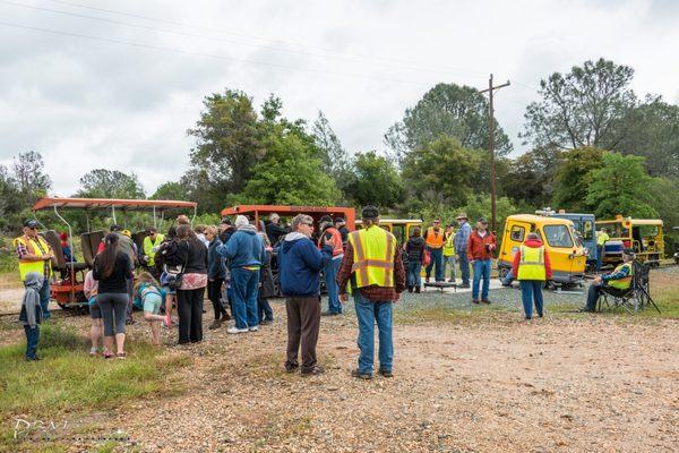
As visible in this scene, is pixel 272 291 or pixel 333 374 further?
pixel 272 291

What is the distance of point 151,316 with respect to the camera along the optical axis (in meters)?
7.97

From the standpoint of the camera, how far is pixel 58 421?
5.10 meters

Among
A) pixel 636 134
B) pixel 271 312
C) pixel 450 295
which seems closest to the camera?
pixel 271 312

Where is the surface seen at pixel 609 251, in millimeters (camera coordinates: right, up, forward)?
(9583, -904, 20938)

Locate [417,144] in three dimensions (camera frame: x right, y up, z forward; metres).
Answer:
(7.27, 7.69, 55.28)

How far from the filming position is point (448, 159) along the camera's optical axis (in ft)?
151

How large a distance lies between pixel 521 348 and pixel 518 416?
2973 millimetres

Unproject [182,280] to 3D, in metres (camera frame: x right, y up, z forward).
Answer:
(-2.16, -0.74, 8.13)

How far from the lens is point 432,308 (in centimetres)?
1172

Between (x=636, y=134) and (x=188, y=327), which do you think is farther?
(x=636, y=134)

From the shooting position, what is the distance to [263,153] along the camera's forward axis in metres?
37.7

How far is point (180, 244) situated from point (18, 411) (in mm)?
3166

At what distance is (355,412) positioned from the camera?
16.7 feet

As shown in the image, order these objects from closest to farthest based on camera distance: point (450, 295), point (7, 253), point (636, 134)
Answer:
point (450, 295)
point (7, 253)
point (636, 134)

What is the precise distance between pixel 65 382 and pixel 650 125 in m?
53.6

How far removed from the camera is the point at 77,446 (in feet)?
14.7

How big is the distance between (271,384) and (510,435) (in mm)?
2467

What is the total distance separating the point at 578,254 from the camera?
51.0 ft

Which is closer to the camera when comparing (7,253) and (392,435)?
(392,435)

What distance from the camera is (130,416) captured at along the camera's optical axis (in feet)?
17.1

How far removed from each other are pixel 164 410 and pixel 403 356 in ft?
10.1

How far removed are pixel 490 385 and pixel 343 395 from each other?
156 cm
